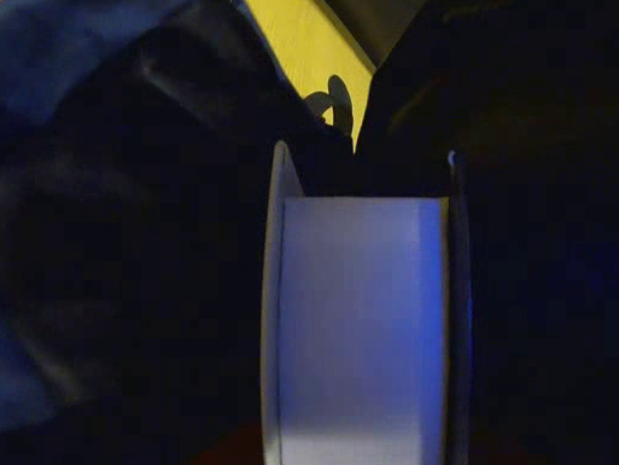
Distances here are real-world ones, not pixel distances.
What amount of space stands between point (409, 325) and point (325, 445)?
0.028 metres

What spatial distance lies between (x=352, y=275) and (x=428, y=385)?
2.5 centimetres

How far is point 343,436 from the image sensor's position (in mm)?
58

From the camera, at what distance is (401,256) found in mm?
64

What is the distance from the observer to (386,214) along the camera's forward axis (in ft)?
0.217

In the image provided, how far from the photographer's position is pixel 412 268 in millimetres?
63

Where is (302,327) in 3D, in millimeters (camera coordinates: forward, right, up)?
(63, -2, -18)

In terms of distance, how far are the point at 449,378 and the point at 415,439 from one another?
0.045ft

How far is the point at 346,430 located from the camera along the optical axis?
0.190 feet

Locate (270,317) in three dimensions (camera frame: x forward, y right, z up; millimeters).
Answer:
(63, -7, -16)

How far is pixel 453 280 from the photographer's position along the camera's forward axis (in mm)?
62

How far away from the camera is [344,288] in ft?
0.208

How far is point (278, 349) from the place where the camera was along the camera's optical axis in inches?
2.47

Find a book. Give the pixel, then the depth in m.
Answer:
(361, 339), 0.061 m
